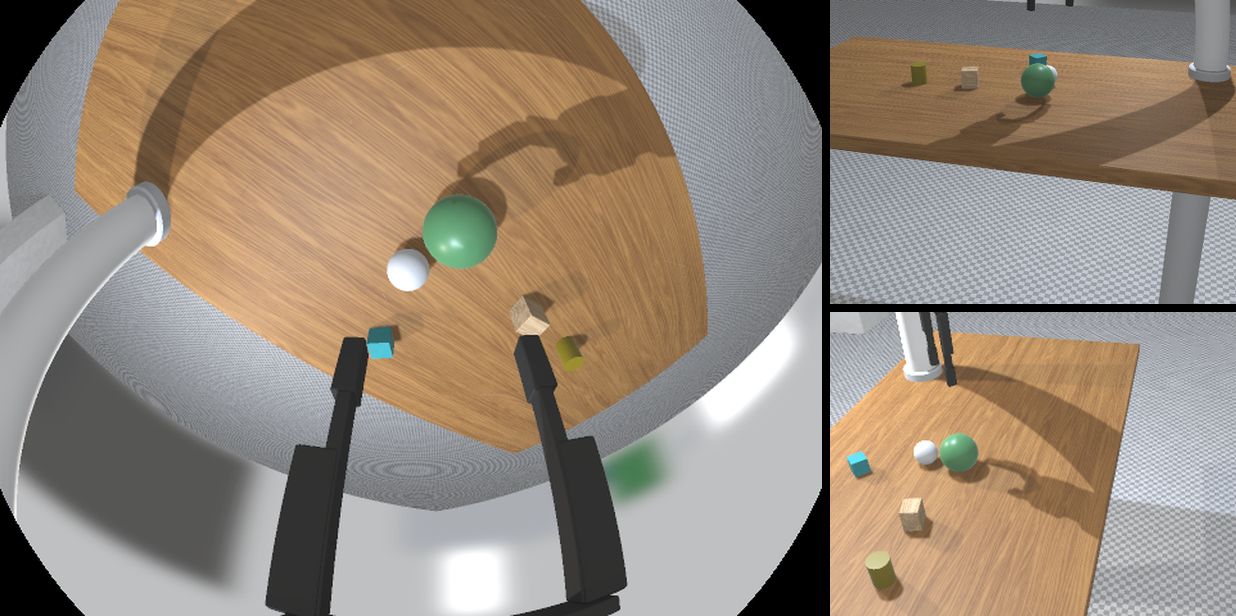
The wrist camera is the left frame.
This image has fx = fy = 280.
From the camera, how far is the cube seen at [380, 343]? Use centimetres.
33.9 centimetres
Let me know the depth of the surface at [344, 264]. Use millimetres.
303 millimetres
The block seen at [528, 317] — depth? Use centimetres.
29.5 centimetres
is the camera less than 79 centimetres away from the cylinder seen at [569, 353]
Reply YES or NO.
YES
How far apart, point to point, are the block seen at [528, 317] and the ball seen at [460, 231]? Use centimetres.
14.6 centimetres
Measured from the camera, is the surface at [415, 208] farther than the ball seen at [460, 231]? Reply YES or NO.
YES
